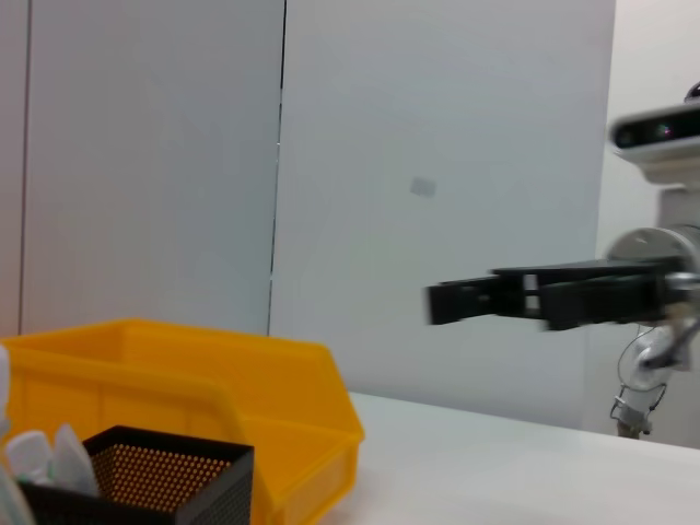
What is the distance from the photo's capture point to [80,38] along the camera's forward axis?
551mm

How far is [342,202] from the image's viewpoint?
2.838ft

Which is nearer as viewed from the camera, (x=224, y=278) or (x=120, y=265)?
(x=120, y=265)

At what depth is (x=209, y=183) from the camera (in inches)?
29.19

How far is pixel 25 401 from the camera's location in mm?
426

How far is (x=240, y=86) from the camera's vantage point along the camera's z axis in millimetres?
784

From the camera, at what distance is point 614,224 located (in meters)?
2.437

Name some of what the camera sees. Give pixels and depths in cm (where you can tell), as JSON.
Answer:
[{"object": "trash can", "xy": [196, 371]}, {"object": "pen holder", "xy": [153, 481], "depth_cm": 31.3}]

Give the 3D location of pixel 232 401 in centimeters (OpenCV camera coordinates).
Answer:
(-6.1, 7.5, 36.8)

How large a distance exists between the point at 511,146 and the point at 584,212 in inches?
4.54

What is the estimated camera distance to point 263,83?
0.834m

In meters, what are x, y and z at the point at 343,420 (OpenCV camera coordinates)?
(0.001, 0.113, 0.486)

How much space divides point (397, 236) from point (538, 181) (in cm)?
18.2

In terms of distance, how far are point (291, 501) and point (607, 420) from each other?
2.377m

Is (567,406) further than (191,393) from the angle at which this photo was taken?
Yes

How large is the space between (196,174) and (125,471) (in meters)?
0.449

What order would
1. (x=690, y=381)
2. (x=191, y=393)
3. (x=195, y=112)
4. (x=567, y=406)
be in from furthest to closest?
(x=690, y=381) → (x=567, y=406) → (x=195, y=112) → (x=191, y=393)

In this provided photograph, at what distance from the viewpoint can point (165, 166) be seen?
2.190 ft
